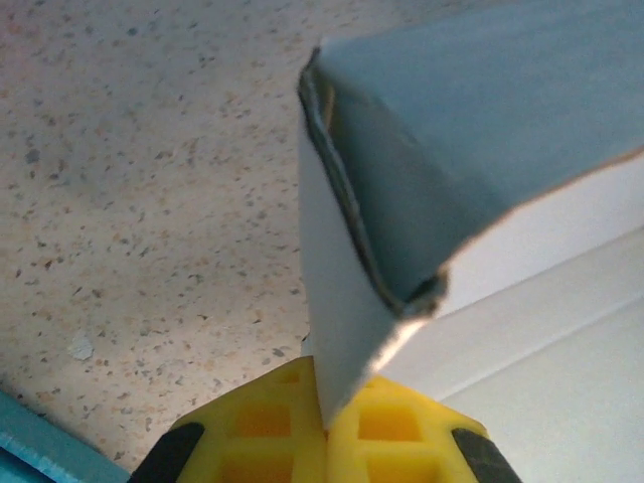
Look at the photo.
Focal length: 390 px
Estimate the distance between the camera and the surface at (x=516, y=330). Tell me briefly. About 16.5 cm.
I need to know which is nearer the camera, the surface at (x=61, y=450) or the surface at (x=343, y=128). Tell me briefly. Going with the surface at (x=343, y=128).
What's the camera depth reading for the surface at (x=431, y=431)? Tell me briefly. Close to 6.2 cm.
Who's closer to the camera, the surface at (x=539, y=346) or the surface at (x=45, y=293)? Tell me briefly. The surface at (x=45, y=293) is closer to the camera.
